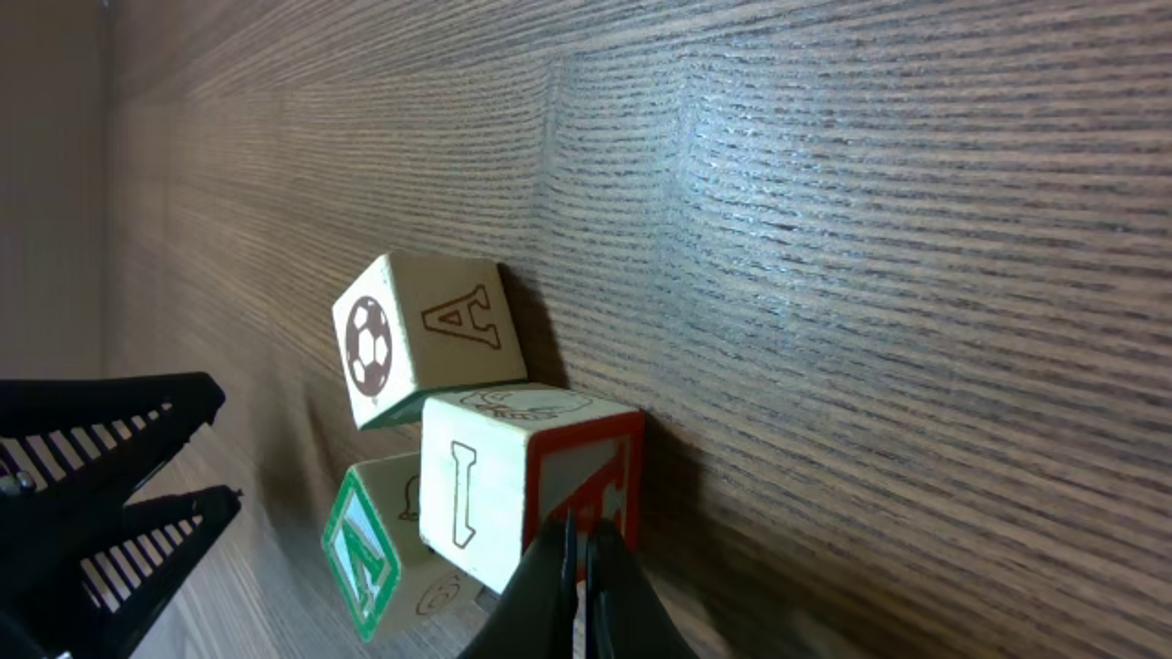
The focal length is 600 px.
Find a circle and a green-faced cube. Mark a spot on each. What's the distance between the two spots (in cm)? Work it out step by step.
Circle: at (368, 328), depth ≈ 12.4 cm
Green-faced cube: at (400, 584), depth ≈ 12.0 cm
Offset in the image plane ≈ 5.3 cm
Depth offset = 12.4 - 12.0 = 0.4 cm
Distance = sqrt(offset in the image plane^2 + depth offset^2) = sqrt(5.3^2 + 0.4^2) = 5.3 cm
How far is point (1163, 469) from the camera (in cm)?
6.3
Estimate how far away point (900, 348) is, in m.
0.08
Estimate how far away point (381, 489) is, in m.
0.13
